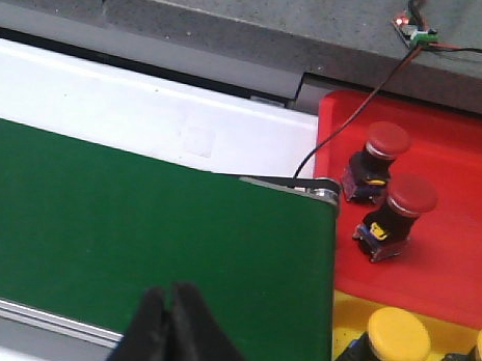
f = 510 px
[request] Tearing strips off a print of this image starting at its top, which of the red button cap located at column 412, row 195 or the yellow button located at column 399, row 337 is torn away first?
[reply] the red button cap
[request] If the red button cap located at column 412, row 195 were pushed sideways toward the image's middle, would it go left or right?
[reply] left
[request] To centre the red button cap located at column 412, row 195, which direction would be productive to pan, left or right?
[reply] right
